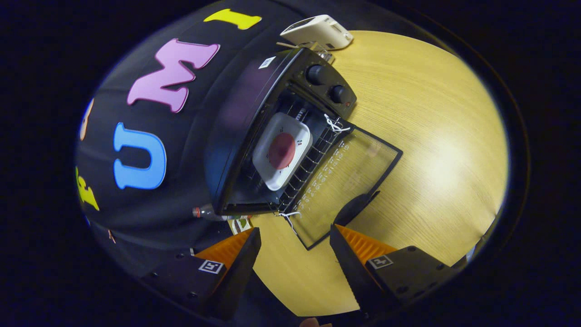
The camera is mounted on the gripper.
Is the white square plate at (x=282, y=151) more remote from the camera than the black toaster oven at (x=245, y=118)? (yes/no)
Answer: Yes.
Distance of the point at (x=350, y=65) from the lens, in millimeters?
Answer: 283 mm.
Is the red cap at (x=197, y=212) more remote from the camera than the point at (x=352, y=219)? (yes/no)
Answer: Yes.
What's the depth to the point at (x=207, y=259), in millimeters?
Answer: 75 mm.
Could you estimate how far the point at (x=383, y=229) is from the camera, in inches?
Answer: 8.6 in.
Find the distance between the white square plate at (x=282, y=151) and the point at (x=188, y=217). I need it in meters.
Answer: 0.778 m.
